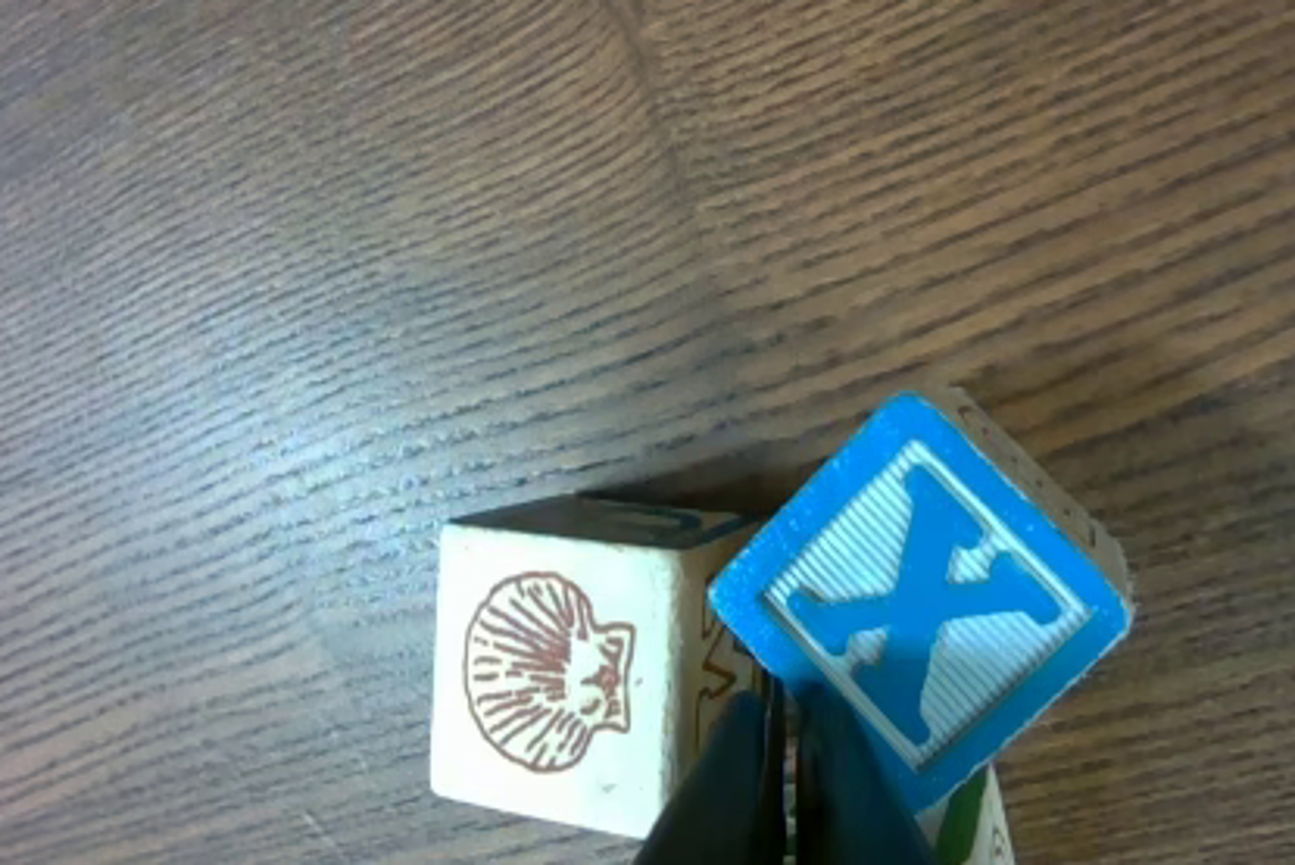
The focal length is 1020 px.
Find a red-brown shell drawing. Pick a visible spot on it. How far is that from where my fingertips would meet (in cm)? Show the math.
Where the fingertips would meet: pixel (787, 741), depth ≈ 9.5 cm
Red-brown shell drawing: pixel (544, 657), depth ≈ 10.5 cm
Forward = object depth − fingertip depth = 10.5 − 9.5 = 1.0 cm
Right of the fingertips ≈ -2.5 cm
Down from the fingertips ≈ -0.5 cm
Total distance = √(forward² + right² + down²) = √(1.0² + (-2.5)² + (-0.5)²) = 2.7 cm
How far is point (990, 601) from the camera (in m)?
0.09
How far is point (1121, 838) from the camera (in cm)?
11.8
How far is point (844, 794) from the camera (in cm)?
7.1
